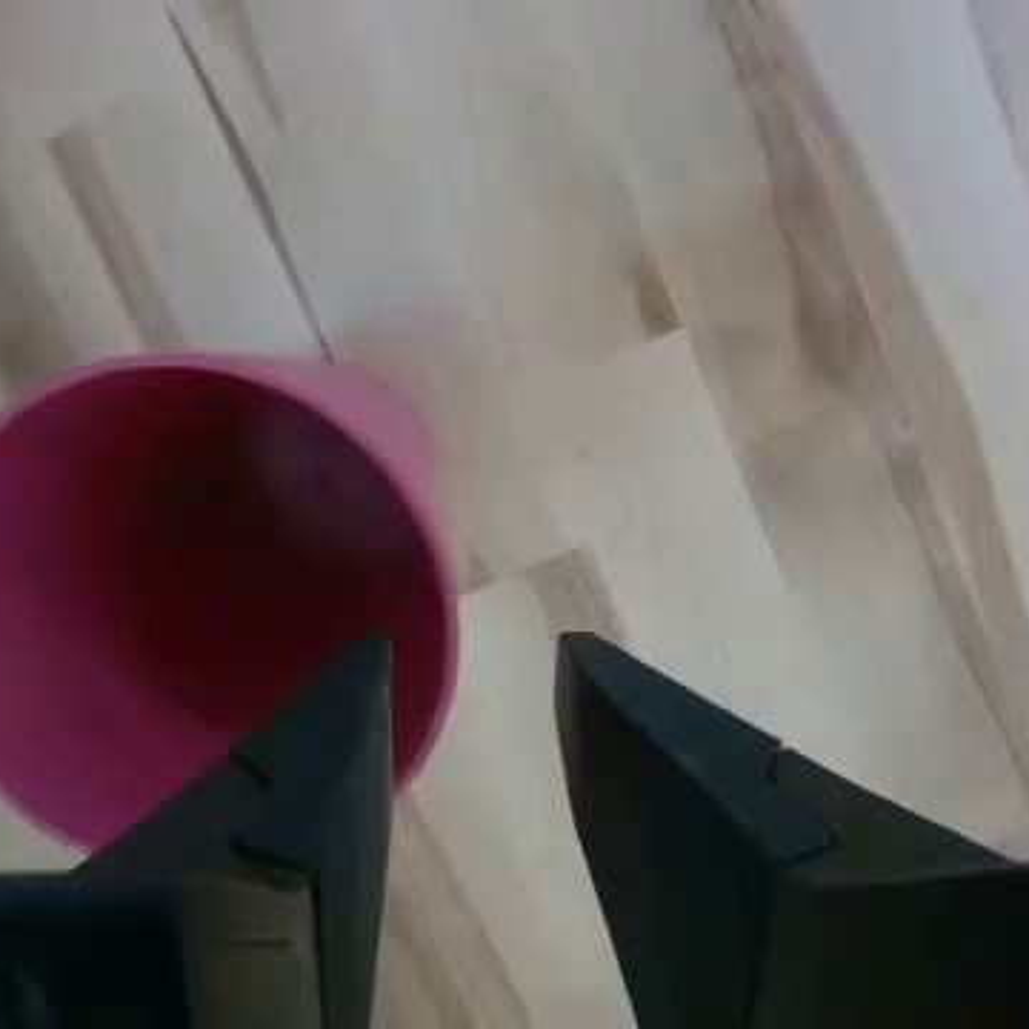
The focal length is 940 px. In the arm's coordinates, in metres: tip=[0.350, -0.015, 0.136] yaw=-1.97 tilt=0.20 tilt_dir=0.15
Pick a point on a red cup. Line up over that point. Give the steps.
Red cup: pixel (90, 681)
Spot straight below the gripper: (506, 481)
Offset right in the image ≈ -0.069 m
Offset up in the image ≈ -0.020 m
Image right, in the arm's axes = (cos(yaw), sin(yaw)) = (cos(-1.97), sin(-1.97)) = (-0.389, -0.921)
Image up, in the arm's axes = (-sin(yaw), cos(yaw)) = (0.921, -0.389)
Move = offset right · image right + offset up · image up = -0.069 · (-0.389, -0.921) + (-0.020) · (0.921, -0.389) = (0.008, 0.071) m
Target = tip + move = (0.350, -0.015) + (0.008, 0.071) = (0.358, 0.056) m
Distance to move = √(0.008² + 0.071²) = 0.071 m
Lined up already (within 0.02 m)? 0.071 ≥ 0.02, so no
